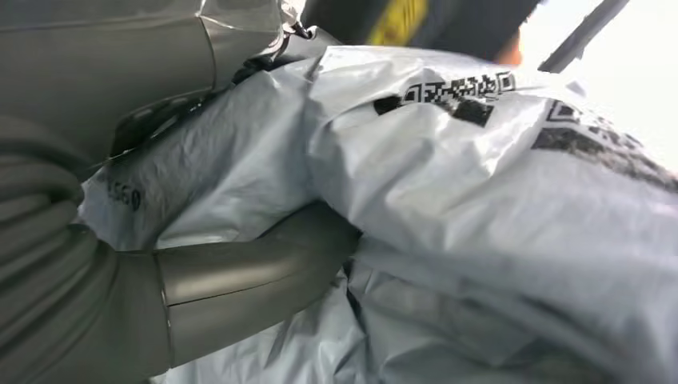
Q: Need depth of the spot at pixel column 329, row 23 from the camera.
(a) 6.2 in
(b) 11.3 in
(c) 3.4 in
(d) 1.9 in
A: (b)
